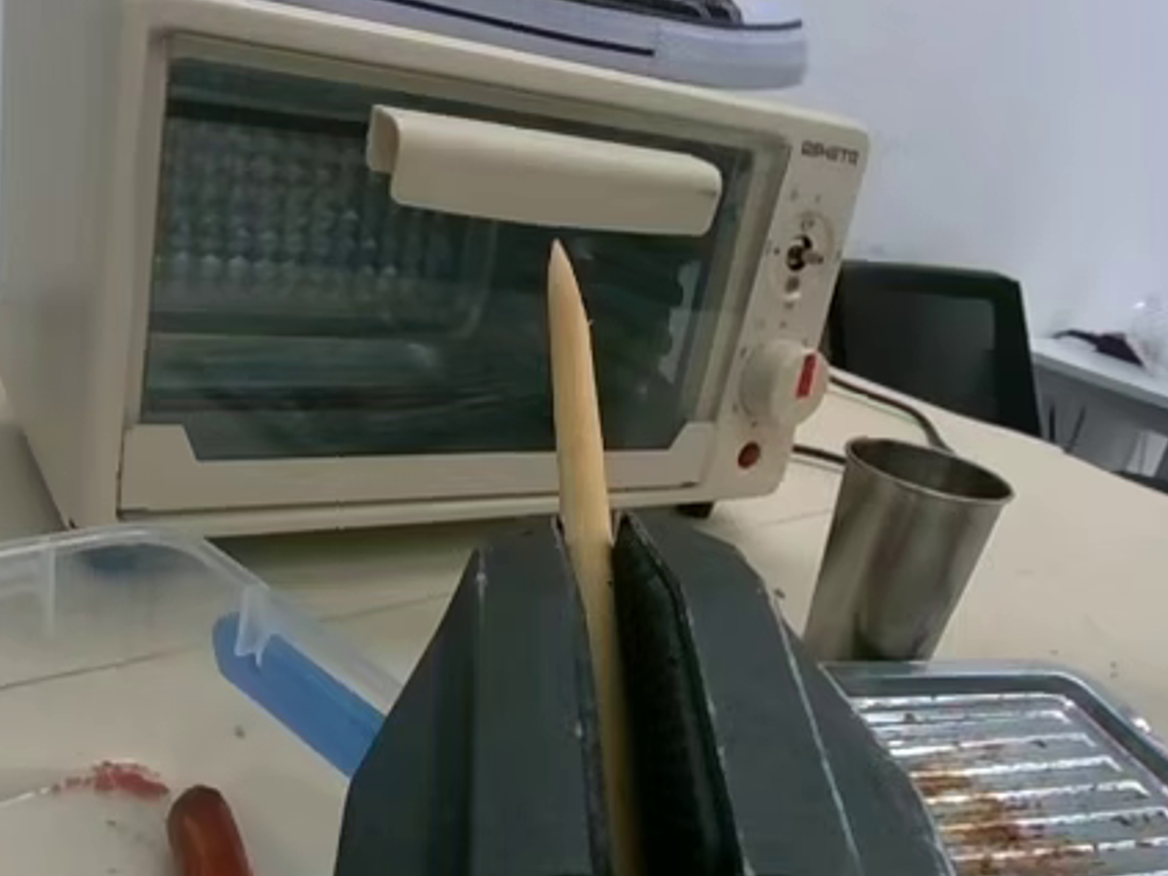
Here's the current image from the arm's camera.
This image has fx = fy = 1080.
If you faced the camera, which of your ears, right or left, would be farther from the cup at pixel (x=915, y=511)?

Right.

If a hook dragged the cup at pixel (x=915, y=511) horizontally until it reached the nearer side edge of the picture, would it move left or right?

Right.

